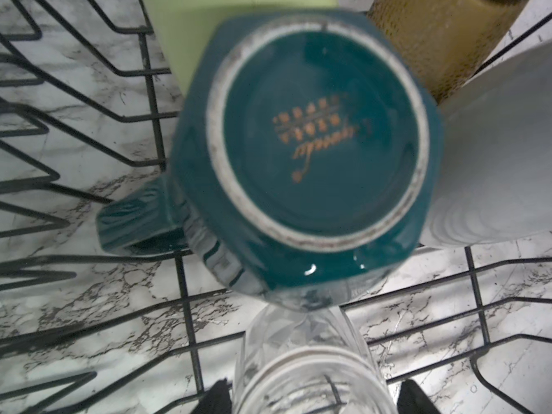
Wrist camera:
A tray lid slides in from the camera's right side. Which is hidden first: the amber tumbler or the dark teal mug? The amber tumbler
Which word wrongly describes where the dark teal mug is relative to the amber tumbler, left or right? Right
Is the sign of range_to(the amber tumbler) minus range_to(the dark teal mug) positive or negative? Positive
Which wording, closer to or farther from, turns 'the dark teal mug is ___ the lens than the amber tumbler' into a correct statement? Closer to
